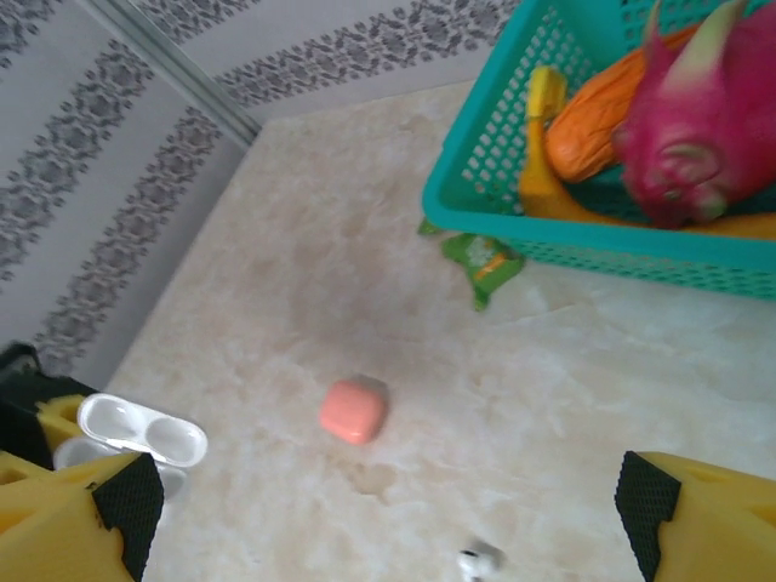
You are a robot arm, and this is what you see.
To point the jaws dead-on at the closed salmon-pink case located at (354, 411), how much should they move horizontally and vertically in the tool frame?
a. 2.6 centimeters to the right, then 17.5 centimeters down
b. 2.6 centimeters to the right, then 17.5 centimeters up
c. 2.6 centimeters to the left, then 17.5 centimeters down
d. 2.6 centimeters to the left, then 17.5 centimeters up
c
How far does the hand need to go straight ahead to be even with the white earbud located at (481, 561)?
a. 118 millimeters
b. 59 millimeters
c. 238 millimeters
a
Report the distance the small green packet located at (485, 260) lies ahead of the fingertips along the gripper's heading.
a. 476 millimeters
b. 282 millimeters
b
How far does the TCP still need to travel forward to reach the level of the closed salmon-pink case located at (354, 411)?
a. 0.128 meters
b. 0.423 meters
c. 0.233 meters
c
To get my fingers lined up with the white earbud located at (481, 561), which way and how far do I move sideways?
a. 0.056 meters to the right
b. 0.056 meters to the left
a
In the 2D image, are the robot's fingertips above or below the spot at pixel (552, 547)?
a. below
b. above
b
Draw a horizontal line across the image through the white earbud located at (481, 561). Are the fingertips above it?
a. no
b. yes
b
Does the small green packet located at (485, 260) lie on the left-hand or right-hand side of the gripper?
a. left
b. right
b
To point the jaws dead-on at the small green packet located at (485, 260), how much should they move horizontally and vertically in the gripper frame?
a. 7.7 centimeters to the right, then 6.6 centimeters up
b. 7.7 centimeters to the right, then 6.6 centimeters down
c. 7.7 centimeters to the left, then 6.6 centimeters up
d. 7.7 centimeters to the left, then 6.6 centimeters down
b
